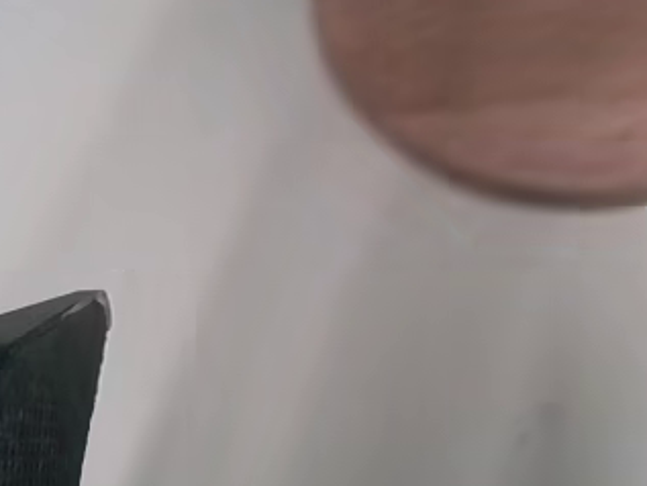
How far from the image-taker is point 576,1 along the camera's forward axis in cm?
20.2

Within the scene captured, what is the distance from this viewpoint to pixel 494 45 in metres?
0.202

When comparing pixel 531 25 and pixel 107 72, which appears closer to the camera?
pixel 531 25

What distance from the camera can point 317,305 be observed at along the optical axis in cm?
19.5

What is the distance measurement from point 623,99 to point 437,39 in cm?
4.8

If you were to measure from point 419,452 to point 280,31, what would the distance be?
12.3 cm

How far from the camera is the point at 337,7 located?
0.710 feet

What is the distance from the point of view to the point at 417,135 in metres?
0.198

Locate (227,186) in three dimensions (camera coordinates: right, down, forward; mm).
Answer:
(-25, -15, 213)

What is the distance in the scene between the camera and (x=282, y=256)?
0.661ft

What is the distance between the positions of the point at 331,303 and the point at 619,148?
0.250 ft

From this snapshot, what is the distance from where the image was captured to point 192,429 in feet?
0.616

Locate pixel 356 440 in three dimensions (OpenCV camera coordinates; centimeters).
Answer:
(0.7, 4.4, 18.0)

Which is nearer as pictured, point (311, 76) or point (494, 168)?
point (494, 168)

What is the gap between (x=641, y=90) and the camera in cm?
19.0

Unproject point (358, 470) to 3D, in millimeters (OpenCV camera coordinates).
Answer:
(8, 50, 177)

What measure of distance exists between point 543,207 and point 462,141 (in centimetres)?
2.5

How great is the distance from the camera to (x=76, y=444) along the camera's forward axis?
0.304 ft

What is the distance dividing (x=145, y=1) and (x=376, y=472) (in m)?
0.155

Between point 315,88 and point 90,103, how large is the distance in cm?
6.6

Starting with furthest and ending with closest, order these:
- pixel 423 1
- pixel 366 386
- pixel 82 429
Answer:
pixel 423 1, pixel 366 386, pixel 82 429

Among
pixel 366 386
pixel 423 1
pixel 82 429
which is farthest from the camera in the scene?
pixel 423 1
